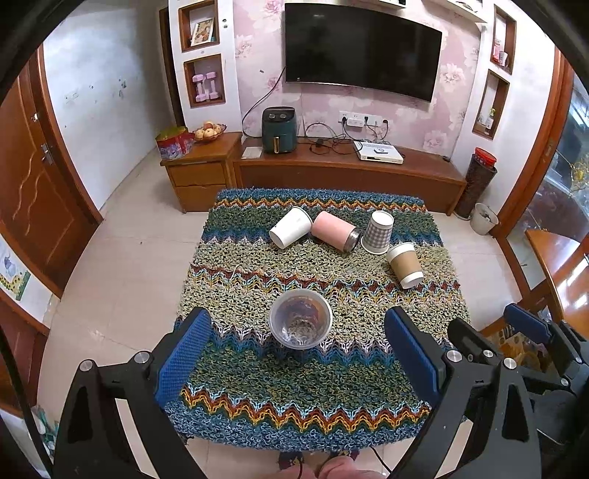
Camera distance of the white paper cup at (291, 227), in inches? 20 inches
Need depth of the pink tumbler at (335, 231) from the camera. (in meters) 0.50 meters
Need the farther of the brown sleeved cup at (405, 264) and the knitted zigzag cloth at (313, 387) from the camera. the brown sleeved cup
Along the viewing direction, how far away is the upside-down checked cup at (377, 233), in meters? 0.48 meters
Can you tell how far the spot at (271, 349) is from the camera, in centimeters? 39 centimeters
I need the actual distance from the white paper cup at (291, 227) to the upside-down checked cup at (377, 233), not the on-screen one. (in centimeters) 19 centimeters
